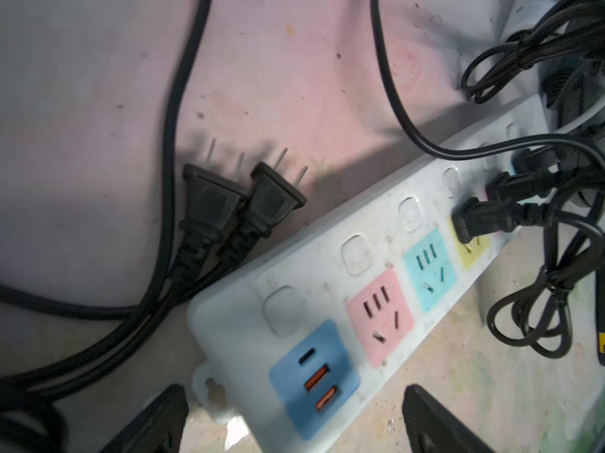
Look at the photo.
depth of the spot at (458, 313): 192 mm
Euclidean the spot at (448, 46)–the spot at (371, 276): 195 mm
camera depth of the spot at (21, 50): 90 mm
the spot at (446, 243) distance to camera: 147 mm
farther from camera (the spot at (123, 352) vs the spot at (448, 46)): The spot at (448, 46)
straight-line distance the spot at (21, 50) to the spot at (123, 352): 107 mm
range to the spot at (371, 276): 118 mm
